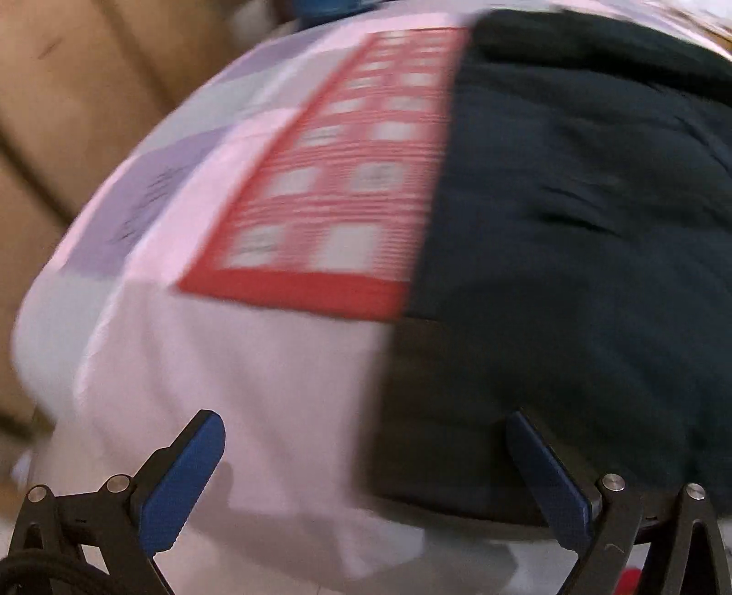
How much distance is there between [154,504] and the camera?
0.045m

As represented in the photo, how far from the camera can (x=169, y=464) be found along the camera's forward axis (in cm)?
6.0

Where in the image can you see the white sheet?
(229, 367)

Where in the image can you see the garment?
[572,252]
